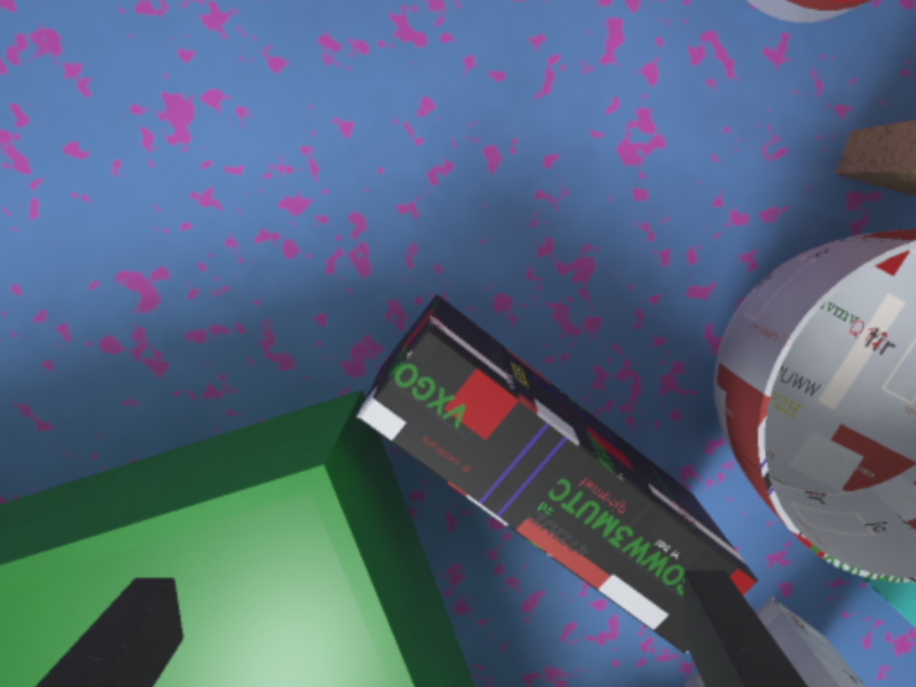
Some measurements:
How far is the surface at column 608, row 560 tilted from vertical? About 90°.
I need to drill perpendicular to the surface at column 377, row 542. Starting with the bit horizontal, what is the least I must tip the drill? About 0°.
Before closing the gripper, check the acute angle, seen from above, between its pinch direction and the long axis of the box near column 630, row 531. About 39°.
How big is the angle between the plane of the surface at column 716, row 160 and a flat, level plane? About 0°.
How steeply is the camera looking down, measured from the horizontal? About 78°.
